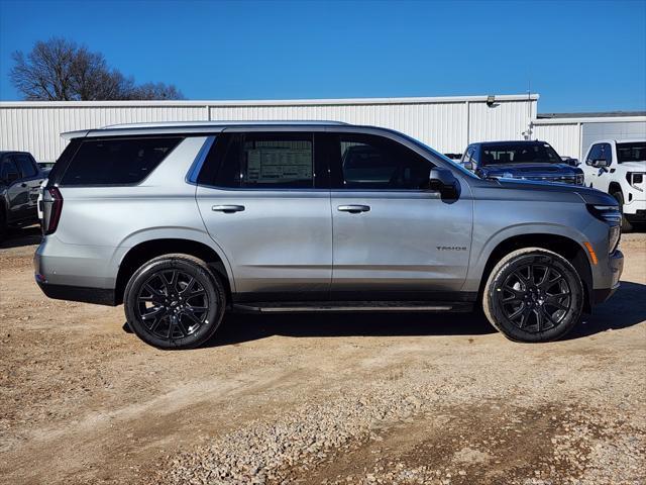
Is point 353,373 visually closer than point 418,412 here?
No

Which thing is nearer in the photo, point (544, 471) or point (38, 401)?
point (544, 471)

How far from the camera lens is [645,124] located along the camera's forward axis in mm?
30016

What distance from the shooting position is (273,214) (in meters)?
5.21

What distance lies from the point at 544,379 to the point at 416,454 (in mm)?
1601

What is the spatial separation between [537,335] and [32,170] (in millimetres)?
11930

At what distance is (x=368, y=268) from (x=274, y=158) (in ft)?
4.05

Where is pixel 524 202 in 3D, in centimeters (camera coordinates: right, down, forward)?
(170, -34, 535)

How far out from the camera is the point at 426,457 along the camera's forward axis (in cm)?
336

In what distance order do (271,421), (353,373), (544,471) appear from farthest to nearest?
(353,373), (271,421), (544,471)

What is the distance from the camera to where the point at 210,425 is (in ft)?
12.5

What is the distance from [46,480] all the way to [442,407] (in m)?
2.32

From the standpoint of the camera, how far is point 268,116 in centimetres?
2584

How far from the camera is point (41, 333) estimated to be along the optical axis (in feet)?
19.5

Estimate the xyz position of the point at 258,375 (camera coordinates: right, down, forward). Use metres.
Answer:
(-0.48, 0.99, 4.73)

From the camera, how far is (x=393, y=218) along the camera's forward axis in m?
5.24

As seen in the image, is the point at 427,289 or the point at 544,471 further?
the point at 427,289

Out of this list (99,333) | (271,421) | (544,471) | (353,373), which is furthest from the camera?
(99,333)

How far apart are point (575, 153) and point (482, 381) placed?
2749cm

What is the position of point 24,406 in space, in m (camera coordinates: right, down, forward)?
(-1.96, 1.08, 4.16)

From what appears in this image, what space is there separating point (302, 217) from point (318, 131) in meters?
0.81

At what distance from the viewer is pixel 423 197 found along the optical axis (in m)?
5.29

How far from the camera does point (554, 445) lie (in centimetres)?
348
